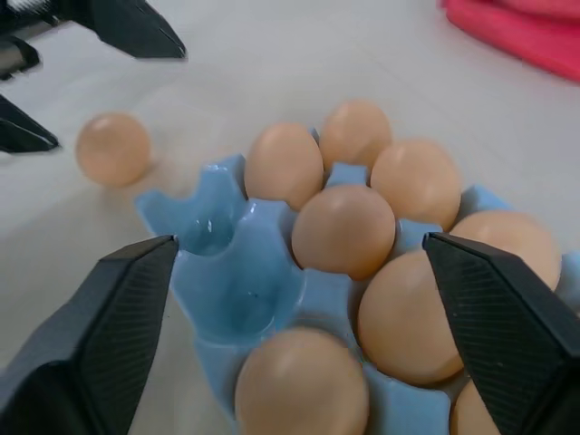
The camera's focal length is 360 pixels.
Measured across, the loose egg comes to 4.4 cm.
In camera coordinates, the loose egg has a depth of 20.9 cm.
